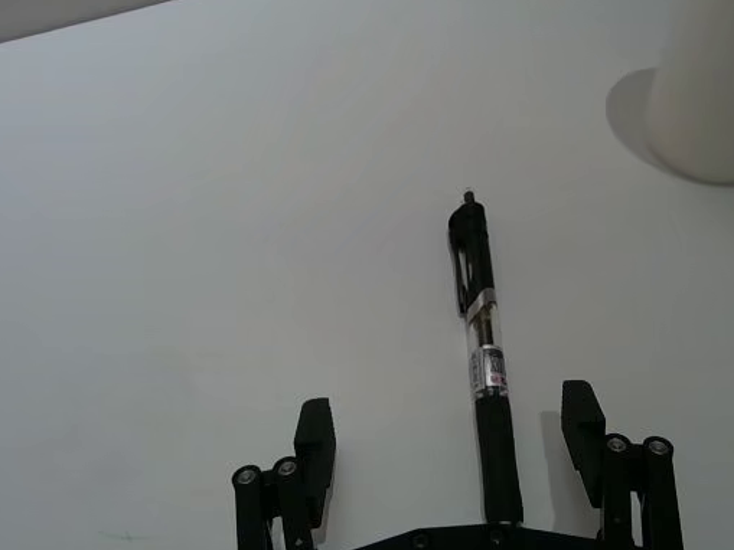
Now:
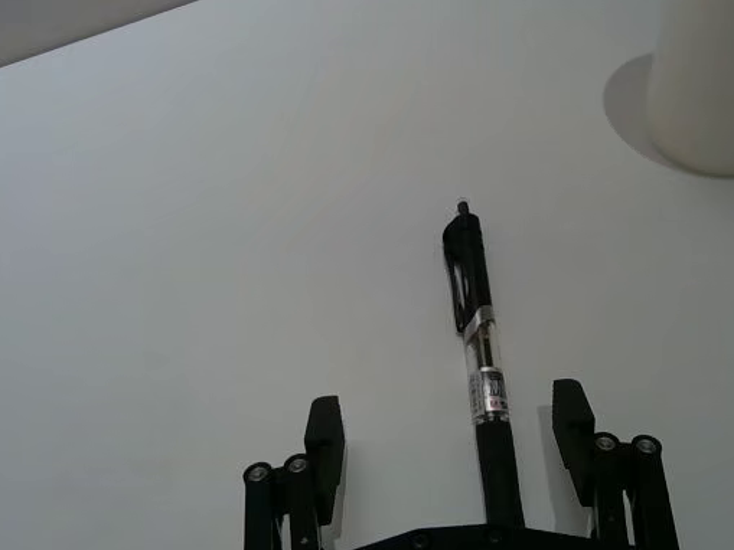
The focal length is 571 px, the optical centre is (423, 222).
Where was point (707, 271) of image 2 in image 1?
[700, 271]
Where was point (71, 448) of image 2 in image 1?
[73, 404]
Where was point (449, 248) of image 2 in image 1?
[454, 234]
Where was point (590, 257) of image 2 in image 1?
[589, 251]
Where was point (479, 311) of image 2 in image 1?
[482, 294]
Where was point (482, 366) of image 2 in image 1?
[483, 344]
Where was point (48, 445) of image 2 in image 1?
[50, 400]
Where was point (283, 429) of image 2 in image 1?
[285, 397]
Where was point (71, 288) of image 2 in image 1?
[79, 251]
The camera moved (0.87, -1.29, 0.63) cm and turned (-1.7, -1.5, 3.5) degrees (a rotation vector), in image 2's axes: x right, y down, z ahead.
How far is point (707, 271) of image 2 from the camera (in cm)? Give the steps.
Match in image 1: (700, 271)
Lens distortion: small
Without the rotation = (700, 271) rotated by (1.7, 1.5, -3.5) degrees = (720, 237)
Disparity in y = 237 - 271 = -34 px
Pixels from centre = 237 - 222 = 15 px
Depth = (focal length * move down - pixels from centre * move ahead) / disparity = (571 * (-1.29) - 15 * 0.63) / (-34) = (-736.59 - 9.45) / (-34) = -746.04 / (-34) = 21.9 cm
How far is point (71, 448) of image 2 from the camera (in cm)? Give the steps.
Match in image 1: (73, 404)
Lens distortion: small
Without the rotation = (73, 404) rotated by (1.7, 1.5, -3.5) degrees = (107, 403)
Disparity in y = 403 - 448 = -45 px
Pixels from centre = 403 - 222 = 181 px
Depth = (focal length * move down - pixels from centre * move ahead) / disparity = (571 * (-1.29) - 181 * 0.63) / (-45) = (-736.59 - 114.03) / (-45) = -850.62 / (-45) = 18.9 cm
